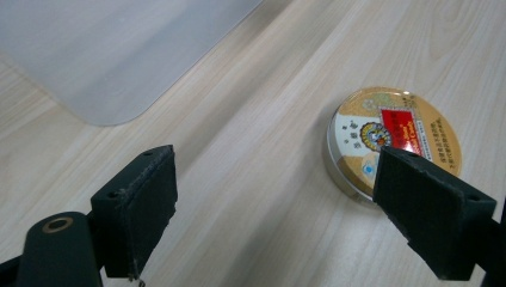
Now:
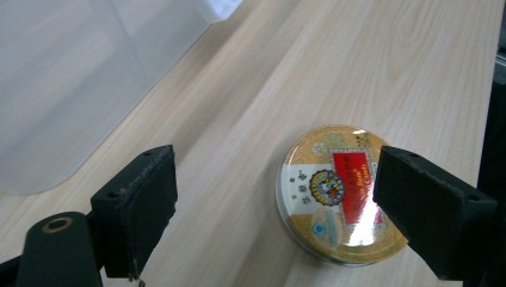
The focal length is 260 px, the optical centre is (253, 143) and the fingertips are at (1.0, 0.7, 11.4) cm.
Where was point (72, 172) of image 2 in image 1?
[141, 112]
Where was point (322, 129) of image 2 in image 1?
[372, 89]
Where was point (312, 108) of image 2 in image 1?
[357, 77]
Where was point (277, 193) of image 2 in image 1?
[329, 139]
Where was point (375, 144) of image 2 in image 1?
[420, 106]
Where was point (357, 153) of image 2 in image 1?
[403, 112]
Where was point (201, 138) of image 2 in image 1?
[255, 94]
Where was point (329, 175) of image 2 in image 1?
[378, 127]
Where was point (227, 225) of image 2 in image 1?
[274, 173]
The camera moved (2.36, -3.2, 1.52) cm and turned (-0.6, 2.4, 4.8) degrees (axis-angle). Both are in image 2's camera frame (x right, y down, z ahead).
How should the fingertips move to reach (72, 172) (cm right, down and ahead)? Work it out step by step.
Same point in image 1: (141, 112)
Lens distortion: small
Corrected for the turn = (141, 112) rotated by (0.6, -2.4, -4.8) degrees = (125, 119)
Parallax in x = 125 - 72 = 53 px
Pixels from centre = 125 - 253 = -128 px
Depth = (focal length × move right - pixels from centre × move ahead) / parallax = (260 × 2.36 - (-128) × 1.52) / 53 = (613.6 - (-194.56)) / 53 = 808.16 / 53 = 15.2 cm
Right of the camera = (x - centre x) × depth / focal length = (72 - 253) × 15.2 / 260 = -10.6 cm
Down from the camera = (y - centre y) × depth / focal length = (172 - 143) × 15.2 / 260 = 1.7 cm
From the fingertips = (right, down, depth) - fingertips = (-10.6, 1.7, 15.2) - (1.0, 0.7, 11.4) = (-11.6, 1.0, 3.8) cm
Would the fingertips close on that exact spot? no
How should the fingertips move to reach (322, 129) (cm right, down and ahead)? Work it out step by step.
Same point in image 1: (372, 89)
Lens distortion: small
Corrected for the turn = (372, 89) rotated by (0.6, -2.4, -4.8) degrees = (354, 78)
Parallax in y = 78 - 129 = -51 px
Pixels from centre = 78 - 143 = -65 px
Depth = (focal length × move down - pixels from centre × move ahead) / parallax = (260 × (-3.2) - (-65) × 1.52) / (-51) = (-832 - (-98.8)) / (-51) = -733.2 / (-51) = 14.4 cm
Right of the camera = (x - centre x) × depth / focal length = (322 - 253) × 14.4 / 260 = 3.8 cm
Down from the camera = (y - centre y) × depth / focal length = (129 - 143) × 14.4 / 260 = -0.8 cm
From the fingertips = (right, down, depth) - fingertips = (3.8, -0.8, 14.4) - (1.0, 0.7, 11.4) = (2.8, -1.5, 3.0) cm
Would the fingertips close on that exact spot? no
